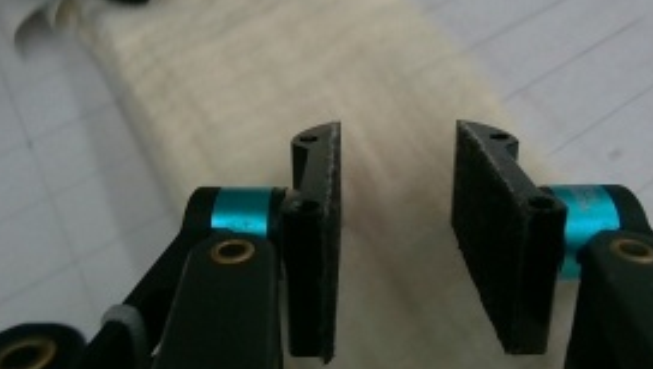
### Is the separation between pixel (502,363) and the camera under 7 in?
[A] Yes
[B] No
[A]

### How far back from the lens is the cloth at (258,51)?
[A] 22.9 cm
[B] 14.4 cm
[B]

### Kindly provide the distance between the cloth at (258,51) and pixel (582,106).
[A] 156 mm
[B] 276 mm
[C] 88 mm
[C]

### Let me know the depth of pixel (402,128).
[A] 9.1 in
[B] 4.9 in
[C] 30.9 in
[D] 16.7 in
[B]

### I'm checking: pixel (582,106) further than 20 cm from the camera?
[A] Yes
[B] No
[B]

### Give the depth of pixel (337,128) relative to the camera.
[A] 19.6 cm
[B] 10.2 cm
[B]

